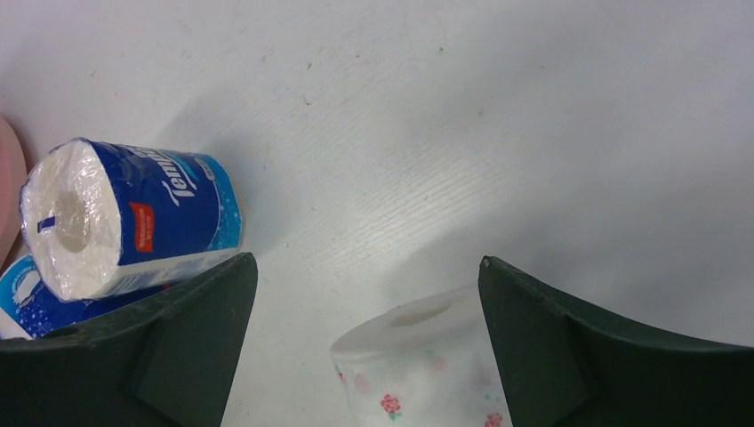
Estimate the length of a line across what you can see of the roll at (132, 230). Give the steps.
True size ≈ 9.8 cm
Opposite edges: (112, 144), (146, 286)
Size in pixels = sqrt((146 - 112)^2 + (286 - 144)^2) = 146 px
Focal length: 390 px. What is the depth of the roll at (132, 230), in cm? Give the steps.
Distance from the camera = focal length * true size / size in pixels = 390 * 9.8 / 146 = 26.2 cm
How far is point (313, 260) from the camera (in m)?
0.31
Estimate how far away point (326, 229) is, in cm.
30.5
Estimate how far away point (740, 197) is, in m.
0.21
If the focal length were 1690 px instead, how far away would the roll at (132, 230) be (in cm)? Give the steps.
Distance from the camera = focal length * true size / size in pixels = 1690 * 9.8 / 146 = 113.4 cm
